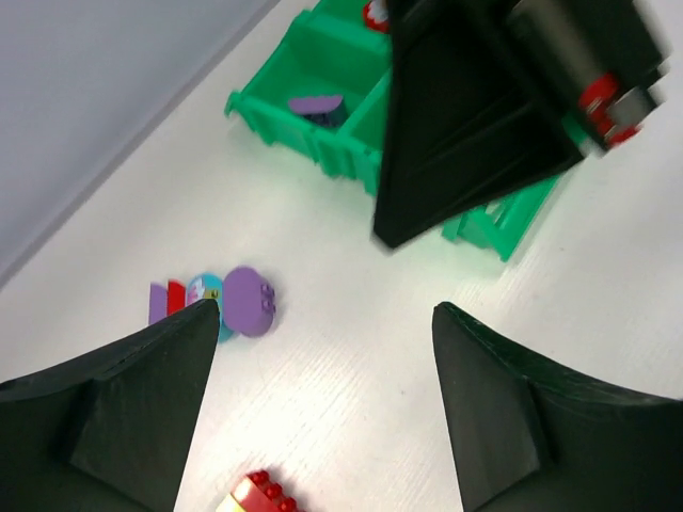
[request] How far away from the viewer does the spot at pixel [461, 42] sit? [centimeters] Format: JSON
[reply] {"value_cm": 11.1}
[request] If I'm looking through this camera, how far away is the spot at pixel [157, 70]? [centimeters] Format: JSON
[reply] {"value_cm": 52.7}
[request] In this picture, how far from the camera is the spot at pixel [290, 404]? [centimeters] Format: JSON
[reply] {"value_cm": 37.5}
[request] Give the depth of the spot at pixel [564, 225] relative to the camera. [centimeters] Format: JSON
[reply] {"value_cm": 38.5}
